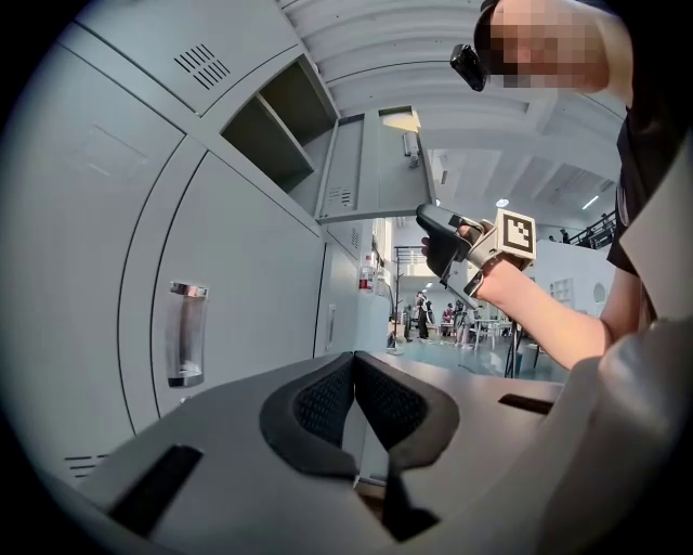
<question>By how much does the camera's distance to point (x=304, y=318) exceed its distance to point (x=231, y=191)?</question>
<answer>0.156m</answer>
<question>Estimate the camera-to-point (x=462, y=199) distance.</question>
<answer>4.608m</answer>
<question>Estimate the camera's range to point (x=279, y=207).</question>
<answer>0.247m</answer>
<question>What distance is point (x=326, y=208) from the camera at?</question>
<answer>0.369m</answer>
